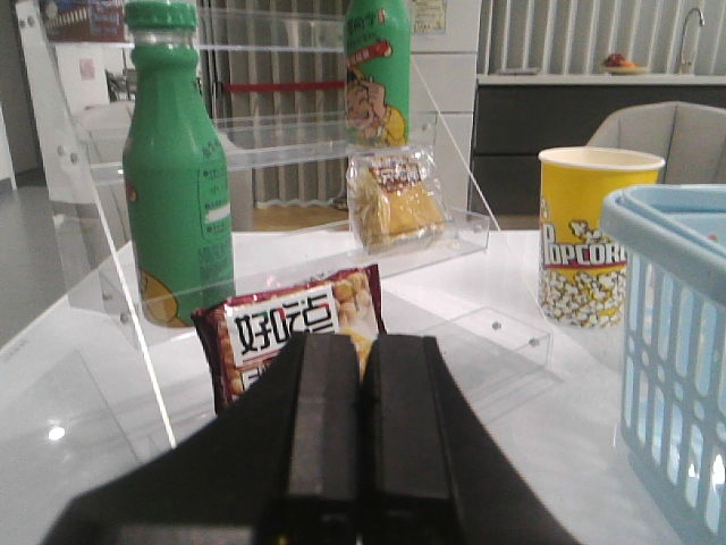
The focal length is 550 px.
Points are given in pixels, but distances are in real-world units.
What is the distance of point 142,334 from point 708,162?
5.220 feet

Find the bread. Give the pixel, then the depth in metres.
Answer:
(394, 206), 0.500 metres

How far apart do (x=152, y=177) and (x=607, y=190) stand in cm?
41.2

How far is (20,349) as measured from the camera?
0.558 metres

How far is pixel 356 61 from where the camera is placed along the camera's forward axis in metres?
0.526

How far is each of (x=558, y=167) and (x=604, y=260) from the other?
105 mm

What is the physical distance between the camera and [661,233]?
0.980 feet

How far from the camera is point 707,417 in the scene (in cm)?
30.1

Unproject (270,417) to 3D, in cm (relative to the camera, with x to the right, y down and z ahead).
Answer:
(-1.4, 2.5, 8.4)

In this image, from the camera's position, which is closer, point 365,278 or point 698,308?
point 698,308

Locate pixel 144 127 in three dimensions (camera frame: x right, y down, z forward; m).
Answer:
(-0.136, -0.074, 0.347)

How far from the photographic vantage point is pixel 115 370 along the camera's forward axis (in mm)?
520

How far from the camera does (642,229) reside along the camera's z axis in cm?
31.6

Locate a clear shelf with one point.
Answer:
[455, 232]

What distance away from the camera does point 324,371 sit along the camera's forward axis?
0.331ft

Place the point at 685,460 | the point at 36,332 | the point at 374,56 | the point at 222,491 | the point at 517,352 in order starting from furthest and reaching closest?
the point at 36,332
the point at 517,352
the point at 374,56
the point at 685,460
the point at 222,491

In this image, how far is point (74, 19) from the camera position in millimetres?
429

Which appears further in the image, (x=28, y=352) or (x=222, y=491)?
(x=28, y=352)

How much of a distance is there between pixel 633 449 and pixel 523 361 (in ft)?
0.500
